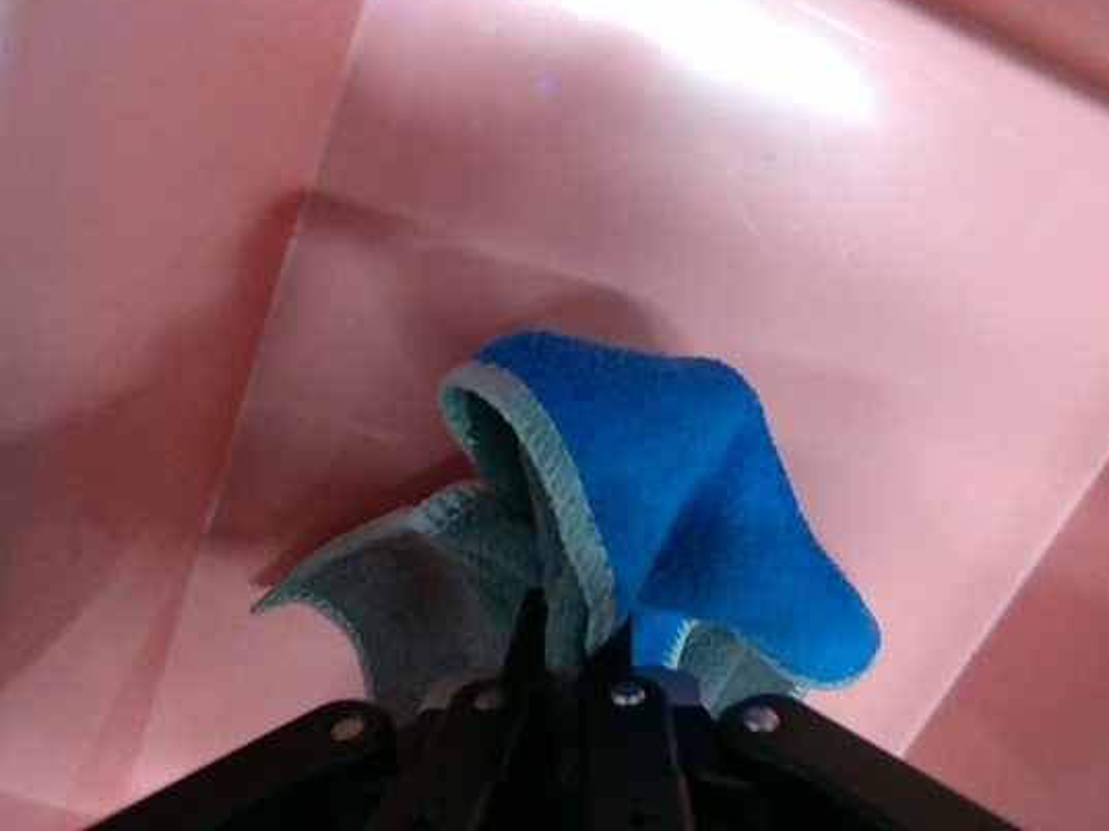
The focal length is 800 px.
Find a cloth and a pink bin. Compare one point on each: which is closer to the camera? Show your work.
Cloth: at (630, 495), depth ~ 12.9 cm
Pink bin: at (886, 127), depth ~ 18.7 cm
Compare the depths: 12.9 < 18.7
Closer: cloth
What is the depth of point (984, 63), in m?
0.183
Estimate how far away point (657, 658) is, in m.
0.146
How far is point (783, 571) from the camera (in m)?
0.154
